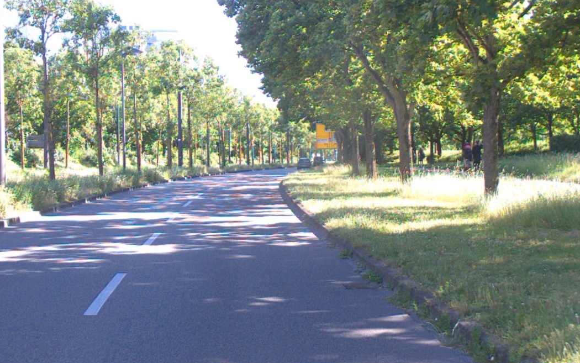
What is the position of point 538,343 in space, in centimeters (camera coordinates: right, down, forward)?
(177, 111, 659)

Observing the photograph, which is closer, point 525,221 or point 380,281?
point 380,281

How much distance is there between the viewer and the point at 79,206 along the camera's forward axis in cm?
2577

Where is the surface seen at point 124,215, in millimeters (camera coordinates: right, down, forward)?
(-4198, 812, 22345)

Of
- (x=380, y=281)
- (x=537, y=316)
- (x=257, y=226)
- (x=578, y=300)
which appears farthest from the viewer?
(x=257, y=226)

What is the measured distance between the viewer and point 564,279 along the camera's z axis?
8.98 m

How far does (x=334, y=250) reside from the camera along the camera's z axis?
14.6 metres

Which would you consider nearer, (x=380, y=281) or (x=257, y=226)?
(x=380, y=281)

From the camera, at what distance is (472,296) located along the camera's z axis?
8650mm

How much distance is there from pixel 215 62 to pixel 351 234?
54.0 meters

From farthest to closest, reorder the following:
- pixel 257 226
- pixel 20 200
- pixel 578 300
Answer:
1. pixel 20 200
2. pixel 257 226
3. pixel 578 300

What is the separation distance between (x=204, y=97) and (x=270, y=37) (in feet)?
168

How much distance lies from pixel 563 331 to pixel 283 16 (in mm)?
23085

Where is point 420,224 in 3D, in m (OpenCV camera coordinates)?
(2.39, 0.74, 16.75)

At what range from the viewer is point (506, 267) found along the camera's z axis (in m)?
10.3

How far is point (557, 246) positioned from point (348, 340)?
527 cm

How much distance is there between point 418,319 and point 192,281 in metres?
3.31

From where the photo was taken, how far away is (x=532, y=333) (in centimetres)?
689

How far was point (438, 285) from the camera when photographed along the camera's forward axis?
9.38 metres

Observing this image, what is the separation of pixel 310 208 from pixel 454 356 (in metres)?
15.5

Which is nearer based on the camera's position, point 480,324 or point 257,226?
point 480,324

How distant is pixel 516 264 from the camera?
10.3 m

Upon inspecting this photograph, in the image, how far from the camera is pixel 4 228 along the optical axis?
18038mm
